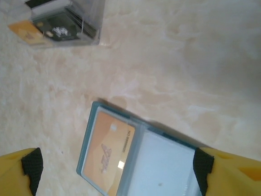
**Question:** Tell me the sideways offset of the open card holder near column 166, row 164 relative to the end effector. Measure in m.
**Answer:** right by 0.046 m

**Question:** Along the gripper frame's vertical axis, how far is the open card holder near column 166, row 164 from where the gripper points? Measure in m.
**Answer:** down by 0.061 m

